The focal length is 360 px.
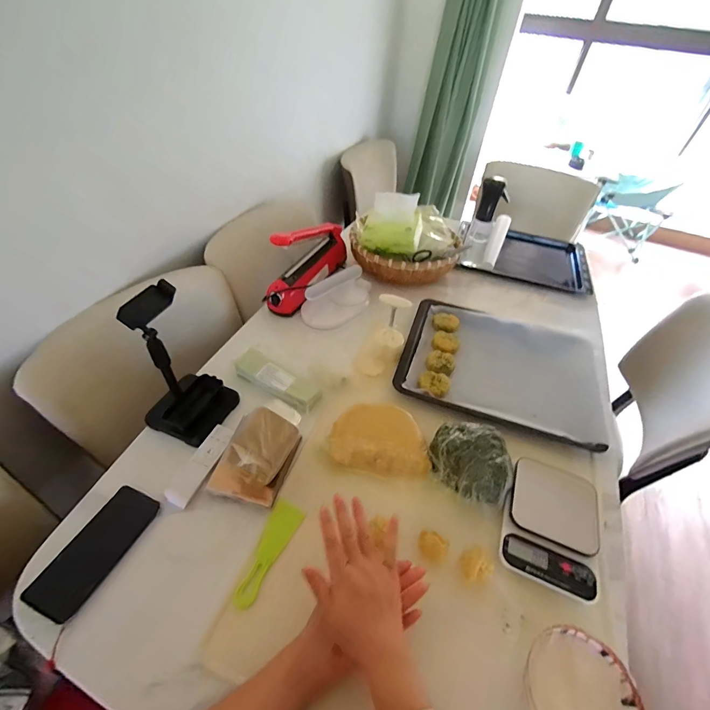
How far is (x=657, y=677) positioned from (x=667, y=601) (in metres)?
0.330

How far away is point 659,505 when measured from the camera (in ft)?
4.300

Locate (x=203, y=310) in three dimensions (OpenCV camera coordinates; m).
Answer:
(-0.311, -0.091, 0.738)

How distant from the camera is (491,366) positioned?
0.790 metres

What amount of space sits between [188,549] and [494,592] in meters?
0.427

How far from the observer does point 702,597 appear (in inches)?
43.88

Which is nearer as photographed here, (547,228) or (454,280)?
(454,280)

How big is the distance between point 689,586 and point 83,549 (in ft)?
5.365

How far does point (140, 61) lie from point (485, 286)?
3.979 feet

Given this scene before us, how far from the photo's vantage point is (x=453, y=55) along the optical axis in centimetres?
145.8

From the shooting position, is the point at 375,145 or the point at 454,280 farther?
the point at 375,145

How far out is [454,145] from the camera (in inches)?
65.89

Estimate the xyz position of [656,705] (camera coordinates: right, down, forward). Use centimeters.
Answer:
(75.6, 87.7, 89.9)

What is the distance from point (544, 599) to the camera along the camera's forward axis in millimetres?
487

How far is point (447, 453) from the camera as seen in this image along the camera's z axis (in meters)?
0.567

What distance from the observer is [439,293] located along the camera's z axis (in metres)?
1.030

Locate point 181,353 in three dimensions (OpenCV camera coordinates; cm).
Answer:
(-33.8, -0.4, 69.8)

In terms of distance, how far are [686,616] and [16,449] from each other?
181.5 cm

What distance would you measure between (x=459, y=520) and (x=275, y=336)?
20.27 inches

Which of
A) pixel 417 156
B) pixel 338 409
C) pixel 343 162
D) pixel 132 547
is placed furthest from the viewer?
pixel 417 156

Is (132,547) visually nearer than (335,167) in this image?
Yes

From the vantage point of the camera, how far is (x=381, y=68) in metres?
1.682

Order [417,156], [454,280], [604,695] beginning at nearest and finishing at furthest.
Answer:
[604,695] → [454,280] → [417,156]
